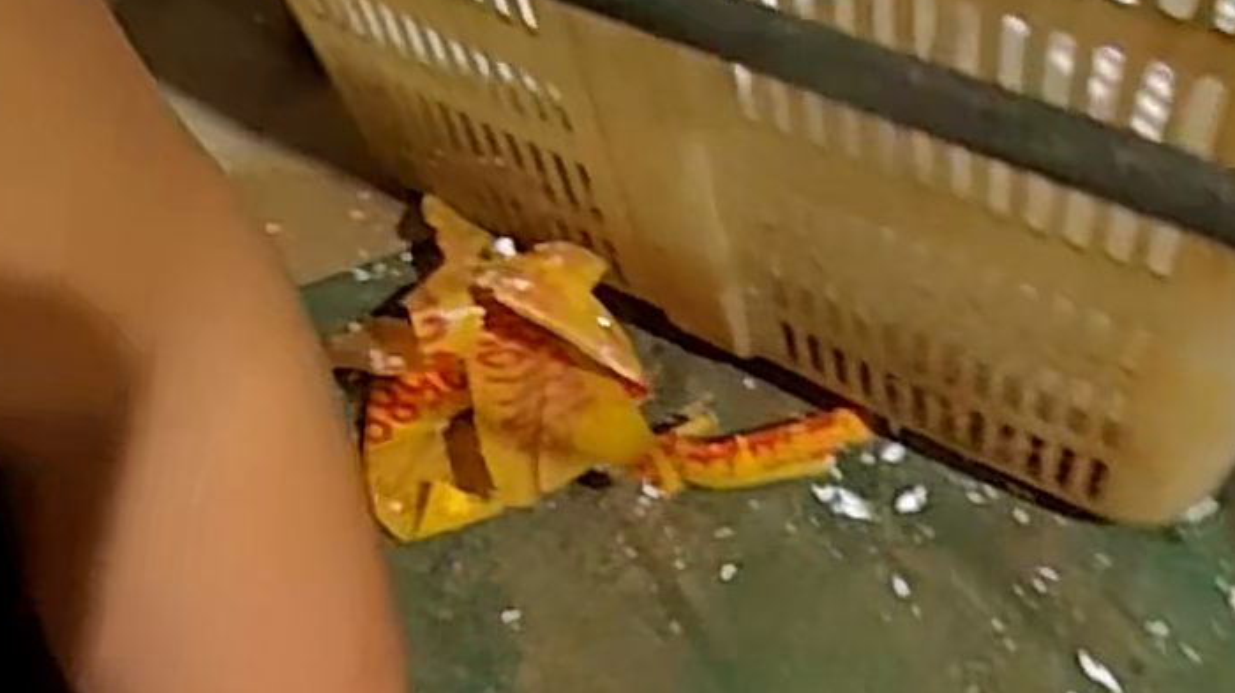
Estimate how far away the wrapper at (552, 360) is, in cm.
48.9
